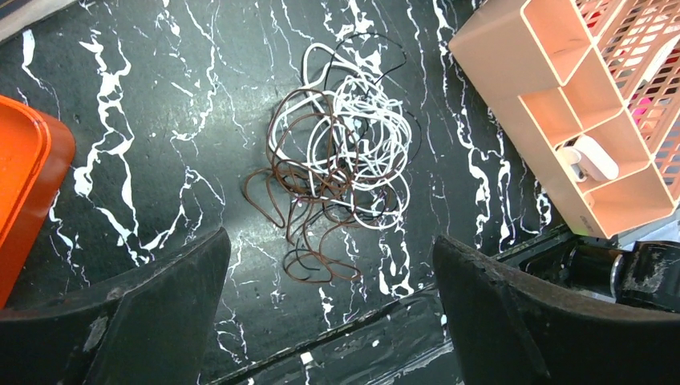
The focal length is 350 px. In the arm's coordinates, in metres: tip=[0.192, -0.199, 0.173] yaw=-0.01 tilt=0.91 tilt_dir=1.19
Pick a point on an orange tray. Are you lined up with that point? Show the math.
Orange tray: pixel (24, 192)
Spot straight below the gripper: (250, 208)
Error right in the picture ≈ -0.135 m
Error up in the picture ≈ 0.018 m
Picture right, in the arm's axes = (cos(yaw), sin(yaw)) = (cos(-0.01), sin(-0.01)) = (1.000, -0.010)
Picture up, in the arm's axes = (-sin(yaw), cos(yaw)) = (0.010, 1.000)
Move = error right × picture right + error up × picture up = -0.135 × (1.000, -0.010) + 0.018 × (0.010, 1.000) = (-0.135, 0.019) m
Goal = tip + move = (0.192, -0.199) + (-0.135, 0.019) = (0.057, -0.180) m
Distance to move = √((-0.135)² + 0.019²) = 0.136 m
Lined up (within 0.02 m)? 0.136 ≥ 0.02, so no
